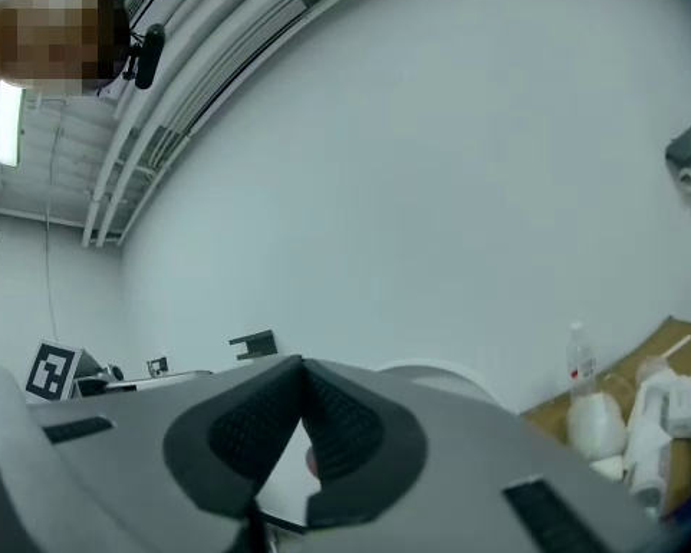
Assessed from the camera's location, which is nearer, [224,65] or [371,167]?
[371,167]

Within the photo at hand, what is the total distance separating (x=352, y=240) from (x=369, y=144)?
1.110ft

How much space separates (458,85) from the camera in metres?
0.535

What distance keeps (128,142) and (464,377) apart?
2208 millimetres

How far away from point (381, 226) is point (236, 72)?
1.338 m

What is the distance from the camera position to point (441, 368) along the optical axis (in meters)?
0.324

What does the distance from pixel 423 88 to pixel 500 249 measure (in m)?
0.580

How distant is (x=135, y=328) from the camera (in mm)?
1524

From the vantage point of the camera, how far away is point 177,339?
44.88 inches

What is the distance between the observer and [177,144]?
109.3cm

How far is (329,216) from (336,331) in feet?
1.264

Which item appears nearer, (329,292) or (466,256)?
(466,256)

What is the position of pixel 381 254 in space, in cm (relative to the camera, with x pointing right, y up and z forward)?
(10.8, 6.4, 65.4)

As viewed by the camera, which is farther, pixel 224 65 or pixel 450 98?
pixel 224 65

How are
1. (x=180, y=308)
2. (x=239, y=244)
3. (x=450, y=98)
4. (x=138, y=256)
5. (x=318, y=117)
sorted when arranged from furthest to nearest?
(x=138, y=256)
(x=180, y=308)
(x=239, y=244)
(x=318, y=117)
(x=450, y=98)

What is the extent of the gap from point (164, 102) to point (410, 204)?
1.497m

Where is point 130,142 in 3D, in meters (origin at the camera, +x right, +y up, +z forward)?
(-1.593, 0.989, 0.944)

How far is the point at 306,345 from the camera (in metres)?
0.750

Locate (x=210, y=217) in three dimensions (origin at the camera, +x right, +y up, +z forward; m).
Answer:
(-0.727, 0.313, 0.998)

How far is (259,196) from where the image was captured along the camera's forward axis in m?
0.853

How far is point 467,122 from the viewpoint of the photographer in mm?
540

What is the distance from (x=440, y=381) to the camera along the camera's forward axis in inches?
13.53

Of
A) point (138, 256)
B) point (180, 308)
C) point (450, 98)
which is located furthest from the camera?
point (138, 256)
